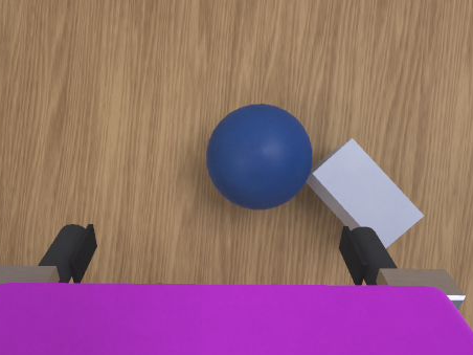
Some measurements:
The distance from the camera to the ball is 8.2 inches.
From the hand's current position, the block at [362, 193] is to the right.
The along-axis distance from the fingertips to the block at [362, 193] works out to 2.4 inches.
